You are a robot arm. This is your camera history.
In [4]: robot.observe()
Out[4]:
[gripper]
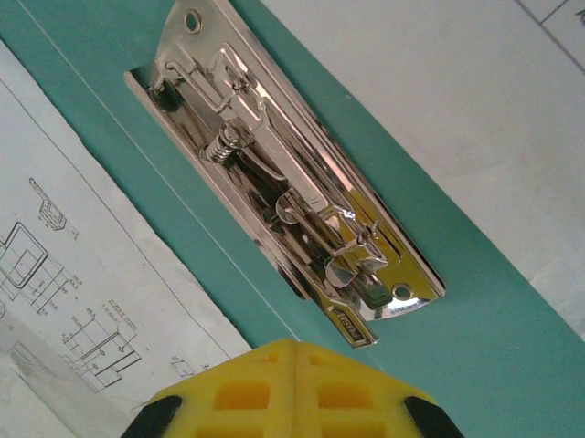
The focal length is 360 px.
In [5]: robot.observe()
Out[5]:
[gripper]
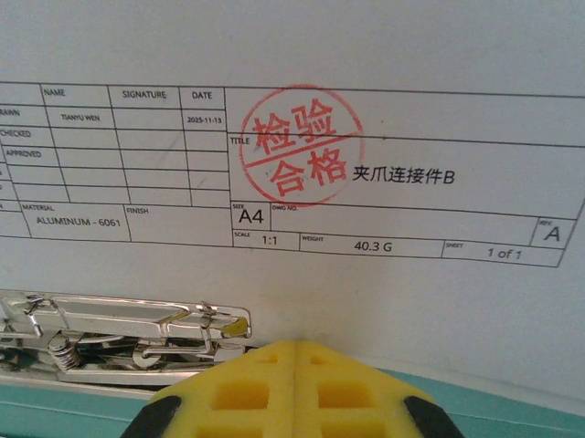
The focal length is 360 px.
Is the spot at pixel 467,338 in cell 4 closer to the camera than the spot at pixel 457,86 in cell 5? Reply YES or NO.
NO.

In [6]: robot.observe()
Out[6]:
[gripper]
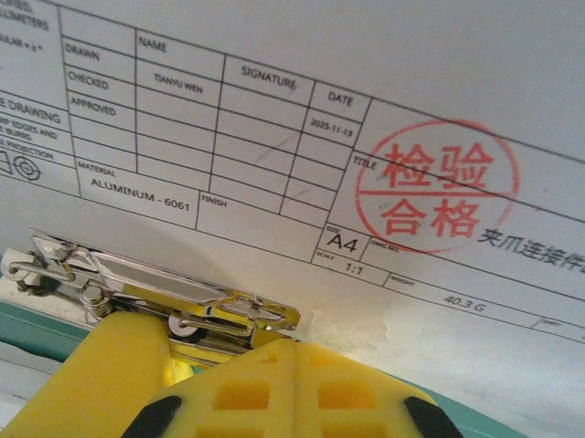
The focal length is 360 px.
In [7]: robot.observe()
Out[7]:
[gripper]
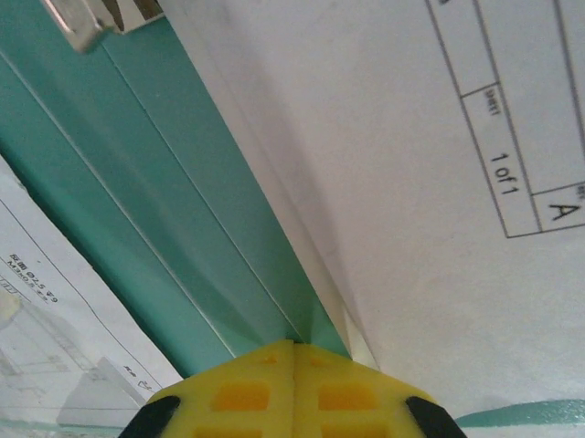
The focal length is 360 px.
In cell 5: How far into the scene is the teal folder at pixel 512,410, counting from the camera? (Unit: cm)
10

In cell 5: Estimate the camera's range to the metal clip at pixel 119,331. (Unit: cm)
10

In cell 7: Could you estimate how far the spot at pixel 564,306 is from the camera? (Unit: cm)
6

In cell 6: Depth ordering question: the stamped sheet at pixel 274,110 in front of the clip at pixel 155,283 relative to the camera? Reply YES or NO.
YES.

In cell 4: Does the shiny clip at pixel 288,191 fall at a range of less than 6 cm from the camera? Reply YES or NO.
NO.

